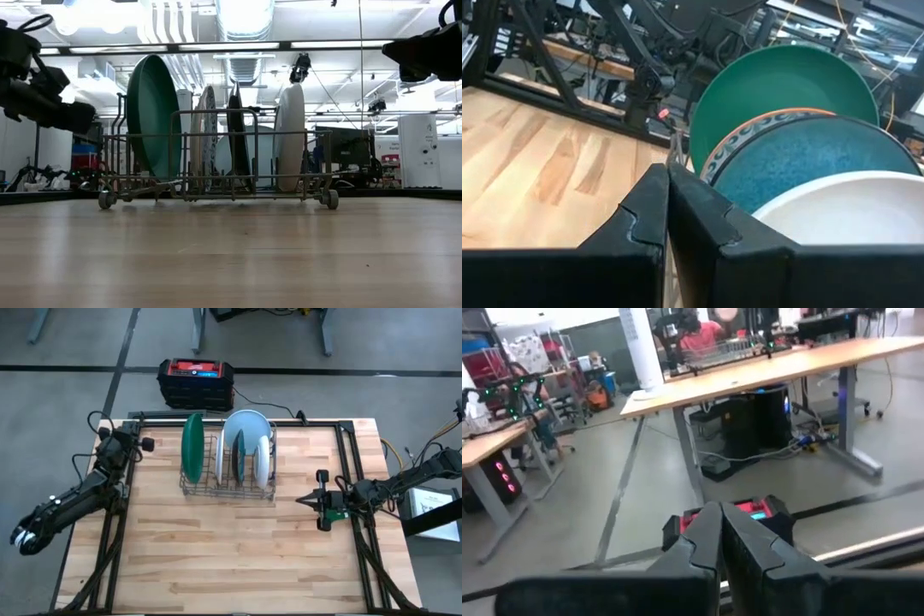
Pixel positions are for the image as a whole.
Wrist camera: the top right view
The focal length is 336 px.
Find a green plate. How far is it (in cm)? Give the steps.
Position in the image: (779, 87)
Edges: (691, 120), (860, 76)
Apparent span = sqrt((860 - 691)^2 + (120 - 76)^2) = 175 px
Real span: about 21.6 cm
Depth = focal length * real span / apparent span = 336 * 21.6 / 175 = 41.5 cm
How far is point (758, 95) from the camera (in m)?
0.438
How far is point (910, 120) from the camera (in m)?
3.382
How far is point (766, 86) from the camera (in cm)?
43.8
